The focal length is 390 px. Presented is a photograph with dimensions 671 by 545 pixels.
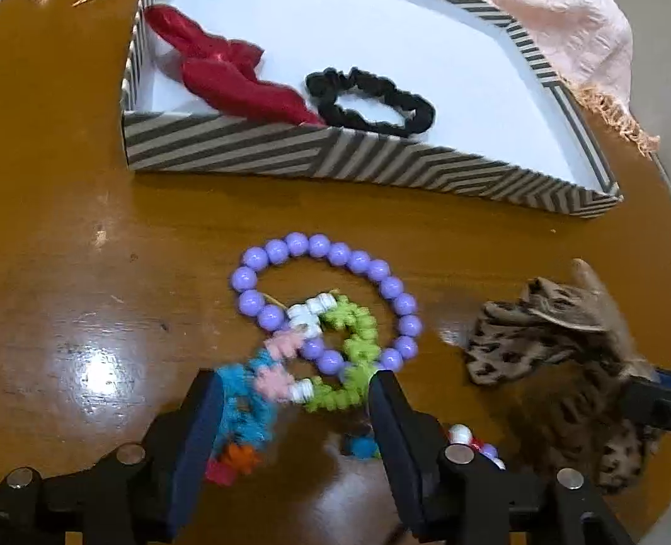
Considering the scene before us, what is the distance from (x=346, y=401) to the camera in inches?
5.34

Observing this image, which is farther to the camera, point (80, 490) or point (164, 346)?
point (164, 346)

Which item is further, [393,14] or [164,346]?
[393,14]

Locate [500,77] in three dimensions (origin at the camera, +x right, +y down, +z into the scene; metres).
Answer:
(0.154, -0.177, 0.299)

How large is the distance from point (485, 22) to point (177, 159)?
14.04 inches

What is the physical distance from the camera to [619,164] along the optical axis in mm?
370

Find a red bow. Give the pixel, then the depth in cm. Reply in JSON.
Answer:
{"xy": [229, 76], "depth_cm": 11.8}

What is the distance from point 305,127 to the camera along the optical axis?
0.444 feet

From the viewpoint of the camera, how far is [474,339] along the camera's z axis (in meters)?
0.17

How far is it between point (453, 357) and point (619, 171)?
377mm

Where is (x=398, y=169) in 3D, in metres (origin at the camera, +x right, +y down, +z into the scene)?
(0.030, -0.047, 0.173)

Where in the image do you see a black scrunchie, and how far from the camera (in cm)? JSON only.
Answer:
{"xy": [370, 101], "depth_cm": 21.0}

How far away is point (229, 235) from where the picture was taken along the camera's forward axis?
0.496 feet

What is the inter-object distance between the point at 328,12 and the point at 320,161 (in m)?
0.16

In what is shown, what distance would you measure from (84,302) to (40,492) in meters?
0.08

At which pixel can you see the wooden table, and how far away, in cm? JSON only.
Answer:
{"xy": [14, 237], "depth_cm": 11.6}

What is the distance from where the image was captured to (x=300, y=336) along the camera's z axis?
135 millimetres

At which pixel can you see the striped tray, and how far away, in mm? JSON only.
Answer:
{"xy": [361, 161], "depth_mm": 163}

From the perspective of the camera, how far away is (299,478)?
126 mm

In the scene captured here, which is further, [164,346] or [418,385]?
[418,385]

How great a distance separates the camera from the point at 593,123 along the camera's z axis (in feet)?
1.25

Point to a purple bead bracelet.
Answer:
(329, 252)

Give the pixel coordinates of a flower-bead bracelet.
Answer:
(336, 356)
